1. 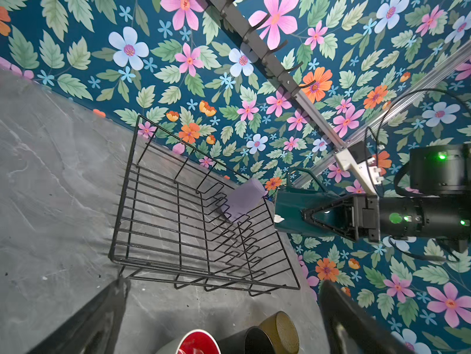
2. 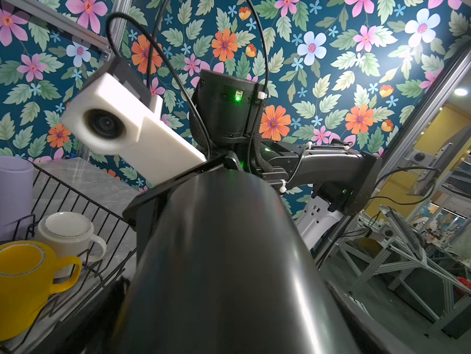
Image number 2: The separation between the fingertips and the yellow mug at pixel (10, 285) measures 300 mm.
